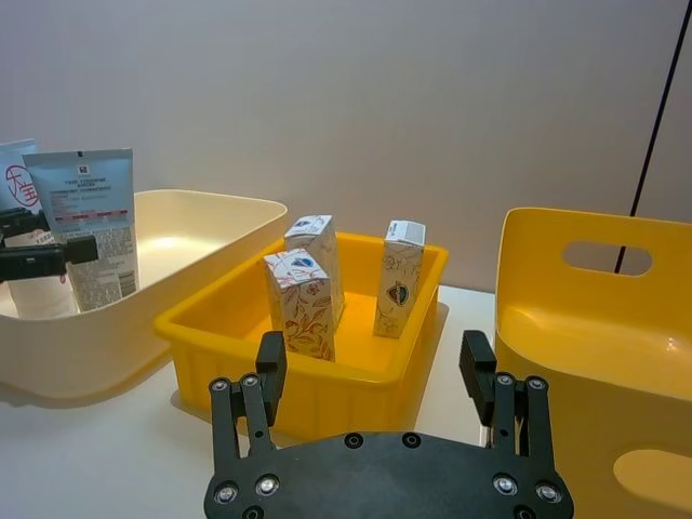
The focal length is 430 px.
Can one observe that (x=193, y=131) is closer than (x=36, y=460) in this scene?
No

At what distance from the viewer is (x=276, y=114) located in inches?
21.06

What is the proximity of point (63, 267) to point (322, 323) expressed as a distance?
18.8cm

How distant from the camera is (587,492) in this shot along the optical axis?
204 millimetres

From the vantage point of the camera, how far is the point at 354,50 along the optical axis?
47.4cm

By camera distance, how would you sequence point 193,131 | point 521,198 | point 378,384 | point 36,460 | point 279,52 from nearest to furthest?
point 378,384 < point 36,460 < point 521,198 < point 279,52 < point 193,131

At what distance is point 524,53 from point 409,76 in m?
0.118

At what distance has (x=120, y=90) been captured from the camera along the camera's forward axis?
0.608 meters

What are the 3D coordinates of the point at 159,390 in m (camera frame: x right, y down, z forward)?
(-0.150, 0.105, 0.337)

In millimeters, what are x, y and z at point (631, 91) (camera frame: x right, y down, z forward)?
(269, -160, 399)

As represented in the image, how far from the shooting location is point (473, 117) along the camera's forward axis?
0.456 meters

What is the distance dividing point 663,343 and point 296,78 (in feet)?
1.594

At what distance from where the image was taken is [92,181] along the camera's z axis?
35.1 centimetres

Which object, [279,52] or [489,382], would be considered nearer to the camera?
[489,382]

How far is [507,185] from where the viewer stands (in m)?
0.468

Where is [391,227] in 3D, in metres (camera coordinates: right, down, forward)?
(0.042, -0.030, 0.404)

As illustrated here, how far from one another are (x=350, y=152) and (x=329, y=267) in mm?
179

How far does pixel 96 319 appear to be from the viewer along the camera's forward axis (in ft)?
0.986

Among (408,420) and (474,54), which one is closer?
(408,420)

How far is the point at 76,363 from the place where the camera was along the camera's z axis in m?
0.305

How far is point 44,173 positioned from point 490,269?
1.491ft

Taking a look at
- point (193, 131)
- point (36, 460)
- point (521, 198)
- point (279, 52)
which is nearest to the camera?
point (36, 460)

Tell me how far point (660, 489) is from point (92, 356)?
39.4 centimetres
